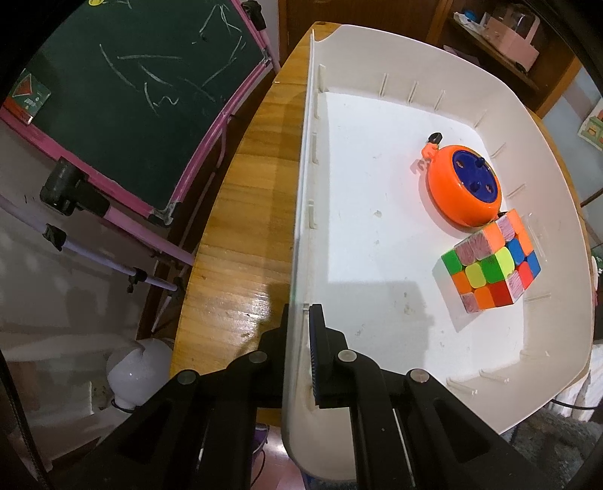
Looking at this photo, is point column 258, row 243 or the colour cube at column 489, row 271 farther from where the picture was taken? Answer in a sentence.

Point column 258, row 243 is further away.

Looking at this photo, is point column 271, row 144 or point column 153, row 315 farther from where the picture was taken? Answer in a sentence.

Point column 153, row 315 is further away.

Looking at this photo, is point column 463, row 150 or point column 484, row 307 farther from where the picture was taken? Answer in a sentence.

Point column 463, row 150 is further away.

